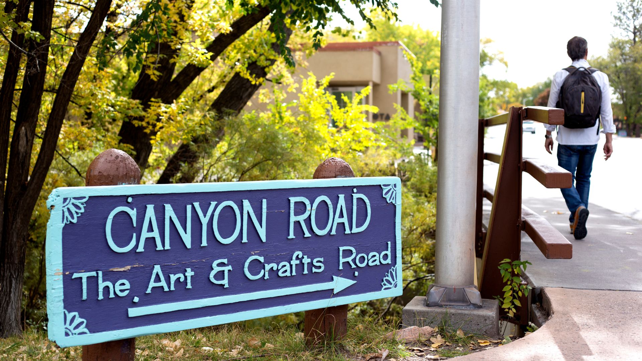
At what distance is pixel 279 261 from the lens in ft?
9.96

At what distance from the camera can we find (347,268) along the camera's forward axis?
10.8 feet

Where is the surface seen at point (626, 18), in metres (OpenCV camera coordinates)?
(30.92, -16.37, 59.47)

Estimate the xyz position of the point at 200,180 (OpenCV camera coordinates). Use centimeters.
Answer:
(-218, 0, 1063)

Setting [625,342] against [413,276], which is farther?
[413,276]

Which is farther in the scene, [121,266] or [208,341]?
[208,341]

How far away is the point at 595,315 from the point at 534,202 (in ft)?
22.1

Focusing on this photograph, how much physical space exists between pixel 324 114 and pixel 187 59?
16.7 feet

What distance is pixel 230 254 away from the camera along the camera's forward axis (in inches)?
113

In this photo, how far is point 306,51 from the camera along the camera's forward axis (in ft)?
47.0

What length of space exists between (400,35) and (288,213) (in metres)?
59.4

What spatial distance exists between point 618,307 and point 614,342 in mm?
611

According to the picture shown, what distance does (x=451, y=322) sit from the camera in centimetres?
382

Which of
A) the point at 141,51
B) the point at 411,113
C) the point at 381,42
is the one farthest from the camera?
the point at 411,113

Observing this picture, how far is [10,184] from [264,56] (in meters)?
4.93

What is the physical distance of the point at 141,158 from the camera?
9539 millimetres

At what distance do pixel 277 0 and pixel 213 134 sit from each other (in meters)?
3.92

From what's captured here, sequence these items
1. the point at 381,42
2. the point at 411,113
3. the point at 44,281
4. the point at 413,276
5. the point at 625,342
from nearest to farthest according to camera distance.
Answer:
the point at 625,342, the point at 44,281, the point at 413,276, the point at 381,42, the point at 411,113

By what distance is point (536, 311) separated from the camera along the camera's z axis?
13.2 ft

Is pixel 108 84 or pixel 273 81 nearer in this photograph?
pixel 108 84

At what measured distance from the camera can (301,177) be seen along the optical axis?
1036cm

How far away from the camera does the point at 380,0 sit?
7.06 meters

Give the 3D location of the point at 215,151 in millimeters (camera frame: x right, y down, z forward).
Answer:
(-1888, -524, 10516)
